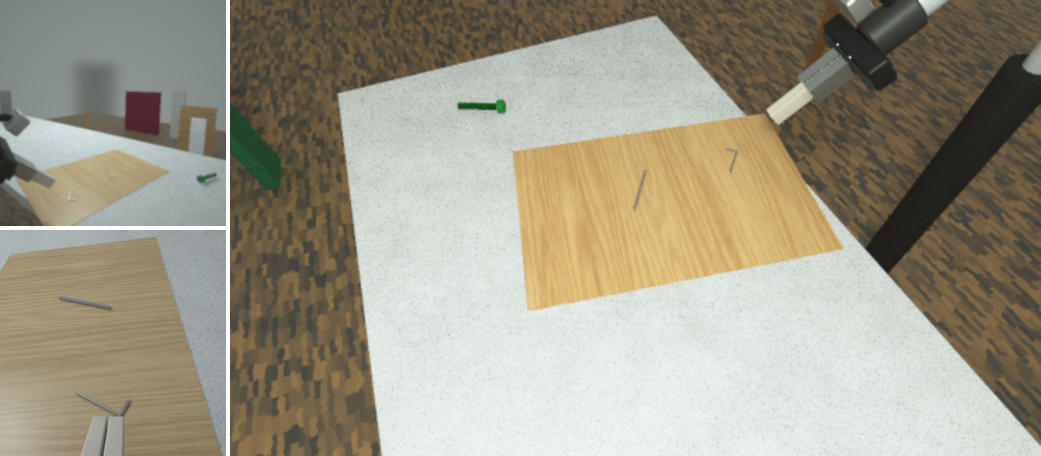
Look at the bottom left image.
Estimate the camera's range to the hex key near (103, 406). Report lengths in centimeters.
22.8 centimeters
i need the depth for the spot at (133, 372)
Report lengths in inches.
10.0 inches
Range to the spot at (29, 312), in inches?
13.4 inches
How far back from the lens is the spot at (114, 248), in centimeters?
43.4 centimeters
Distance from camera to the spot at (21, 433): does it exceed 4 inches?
yes
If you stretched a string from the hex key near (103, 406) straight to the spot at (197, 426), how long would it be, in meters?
0.082 meters
